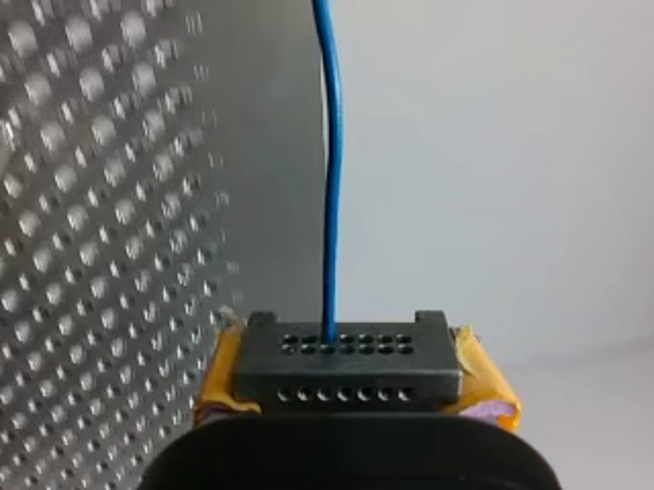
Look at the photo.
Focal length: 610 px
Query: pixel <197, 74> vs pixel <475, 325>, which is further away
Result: pixel <475, 325>
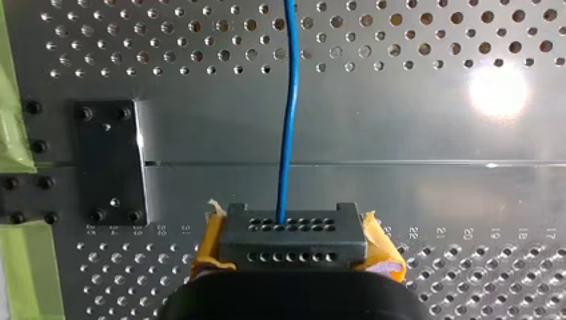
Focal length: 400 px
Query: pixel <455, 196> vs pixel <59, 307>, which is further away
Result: pixel <59, 307>
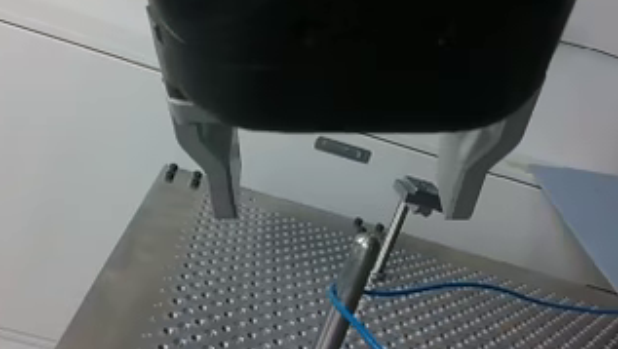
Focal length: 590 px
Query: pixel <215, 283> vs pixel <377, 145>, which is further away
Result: pixel <377, 145>
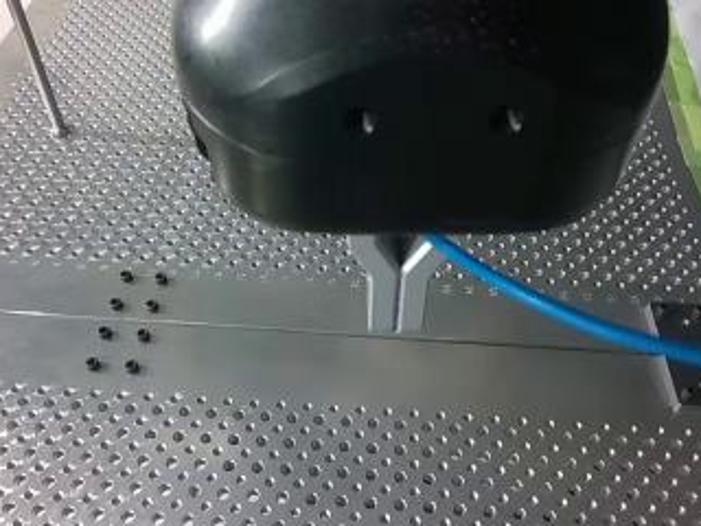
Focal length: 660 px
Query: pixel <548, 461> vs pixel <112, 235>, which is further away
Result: pixel <112, 235>
